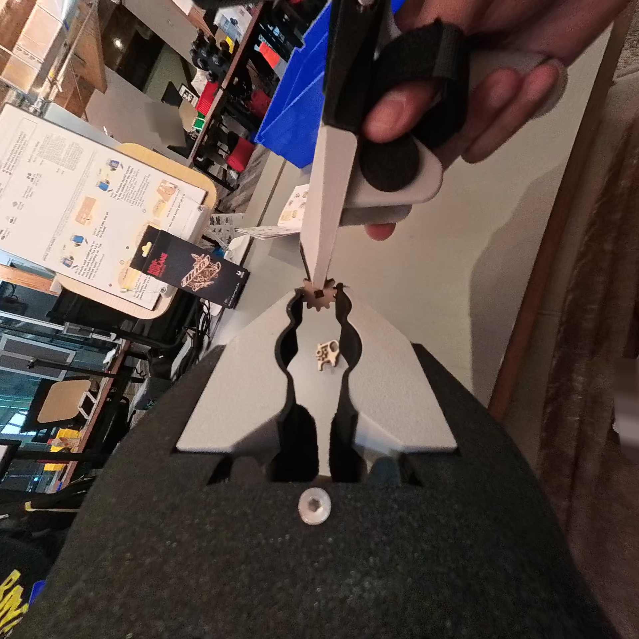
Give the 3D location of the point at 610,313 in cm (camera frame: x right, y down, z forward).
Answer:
(17.8, -0.4, 16.4)

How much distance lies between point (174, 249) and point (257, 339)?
533mm

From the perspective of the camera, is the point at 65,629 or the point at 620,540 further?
the point at 620,540

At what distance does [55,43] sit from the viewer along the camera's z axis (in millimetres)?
3710

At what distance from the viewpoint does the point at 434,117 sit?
119 millimetres

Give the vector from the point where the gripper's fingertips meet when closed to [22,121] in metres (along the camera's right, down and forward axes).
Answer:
(-0.616, -0.396, 0.404)

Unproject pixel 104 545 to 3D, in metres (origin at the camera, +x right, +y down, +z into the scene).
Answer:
(-0.038, 0.040, 0.048)

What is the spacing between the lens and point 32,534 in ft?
2.676

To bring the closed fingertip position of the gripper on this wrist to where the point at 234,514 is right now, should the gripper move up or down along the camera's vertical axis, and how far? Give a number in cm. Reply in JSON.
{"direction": "down", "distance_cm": 5.0}

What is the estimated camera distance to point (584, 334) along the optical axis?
171mm

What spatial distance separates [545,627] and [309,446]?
249 mm

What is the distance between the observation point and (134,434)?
65 mm

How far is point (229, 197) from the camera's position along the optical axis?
4330 millimetres

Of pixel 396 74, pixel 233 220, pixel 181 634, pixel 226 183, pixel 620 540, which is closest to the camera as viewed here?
pixel 181 634

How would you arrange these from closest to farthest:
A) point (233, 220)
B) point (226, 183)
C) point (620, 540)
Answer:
point (620, 540) → point (233, 220) → point (226, 183)

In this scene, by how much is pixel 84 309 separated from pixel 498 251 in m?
2.000

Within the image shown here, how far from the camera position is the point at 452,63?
0.098 m

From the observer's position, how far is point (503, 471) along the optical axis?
5.9 centimetres

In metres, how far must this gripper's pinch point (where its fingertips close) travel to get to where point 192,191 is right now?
0.576

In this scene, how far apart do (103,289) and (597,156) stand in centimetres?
75.9

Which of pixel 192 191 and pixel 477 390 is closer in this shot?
pixel 477 390

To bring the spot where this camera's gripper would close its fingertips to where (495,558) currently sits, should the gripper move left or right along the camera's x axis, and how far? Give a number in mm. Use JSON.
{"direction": "right", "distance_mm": 28}

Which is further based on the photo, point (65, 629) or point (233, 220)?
point (233, 220)

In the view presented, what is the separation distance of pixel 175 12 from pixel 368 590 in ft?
23.050

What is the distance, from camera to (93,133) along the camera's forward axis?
4.322m

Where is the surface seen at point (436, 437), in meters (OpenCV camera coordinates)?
(0.029, 0.029, 0.066)

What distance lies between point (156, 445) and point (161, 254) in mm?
563
